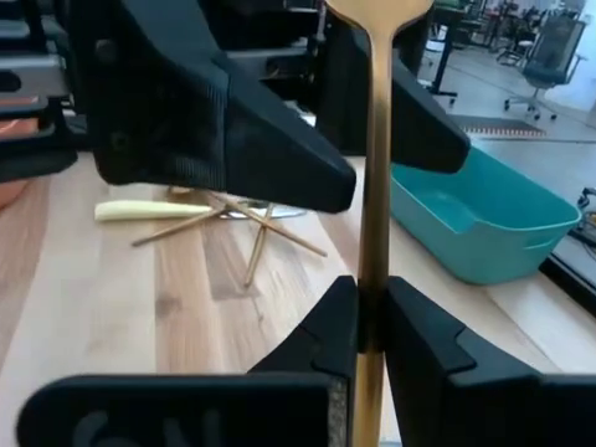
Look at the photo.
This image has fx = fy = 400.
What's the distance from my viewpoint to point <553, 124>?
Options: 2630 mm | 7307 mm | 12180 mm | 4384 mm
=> 4384 mm
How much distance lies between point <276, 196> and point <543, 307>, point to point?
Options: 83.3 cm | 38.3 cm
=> 38.3 cm
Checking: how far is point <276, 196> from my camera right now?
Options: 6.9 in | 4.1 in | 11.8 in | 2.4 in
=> 4.1 in
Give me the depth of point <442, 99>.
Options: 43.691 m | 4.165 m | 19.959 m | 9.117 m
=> 4.165 m
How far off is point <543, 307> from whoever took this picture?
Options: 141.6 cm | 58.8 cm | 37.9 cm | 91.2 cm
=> 37.9 cm
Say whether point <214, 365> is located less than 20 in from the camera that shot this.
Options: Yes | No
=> Yes
